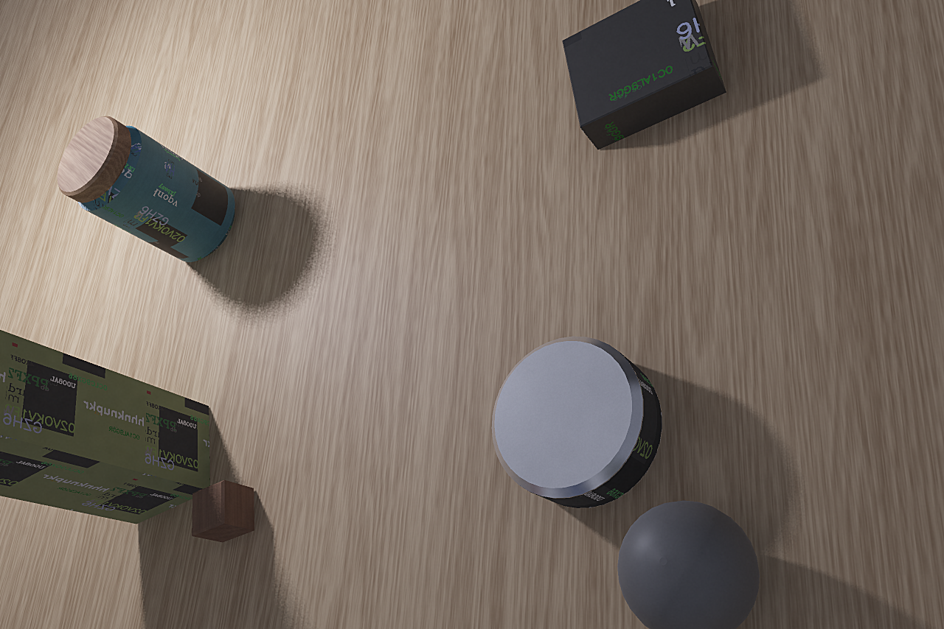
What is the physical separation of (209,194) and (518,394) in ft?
1.16

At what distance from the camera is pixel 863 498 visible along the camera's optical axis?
37.0 cm

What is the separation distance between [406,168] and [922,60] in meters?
0.33

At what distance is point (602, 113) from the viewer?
0.49 meters

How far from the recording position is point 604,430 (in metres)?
0.41

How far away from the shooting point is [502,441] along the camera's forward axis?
438mm

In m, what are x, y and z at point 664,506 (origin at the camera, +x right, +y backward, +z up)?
(0.084, -0.369, -0.084)

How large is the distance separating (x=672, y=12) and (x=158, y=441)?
0.43 m

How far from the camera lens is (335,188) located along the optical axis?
64.1 centimetres

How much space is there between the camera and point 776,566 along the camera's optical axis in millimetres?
379

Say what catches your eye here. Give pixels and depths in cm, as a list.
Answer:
- jar (146, 189): 62.4 cm
- block (223, 511): 53.7 cm

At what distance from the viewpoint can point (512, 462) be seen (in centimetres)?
43.0

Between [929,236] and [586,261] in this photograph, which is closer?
[929,236]

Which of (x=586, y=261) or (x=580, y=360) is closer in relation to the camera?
(x=580, y=360)

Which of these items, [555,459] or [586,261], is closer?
[555,459]

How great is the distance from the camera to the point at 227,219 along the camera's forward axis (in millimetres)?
683

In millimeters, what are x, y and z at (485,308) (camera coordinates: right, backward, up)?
(8, -521, 3)

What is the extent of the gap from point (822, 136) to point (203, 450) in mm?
450
